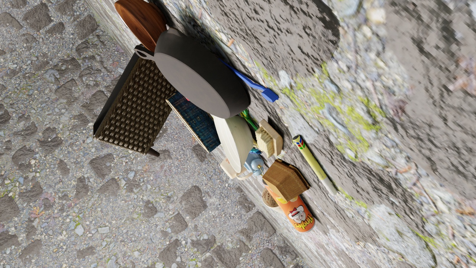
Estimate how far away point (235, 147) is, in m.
0.827
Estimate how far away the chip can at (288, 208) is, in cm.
93.0
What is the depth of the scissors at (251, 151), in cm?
95.8
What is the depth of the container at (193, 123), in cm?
100.4
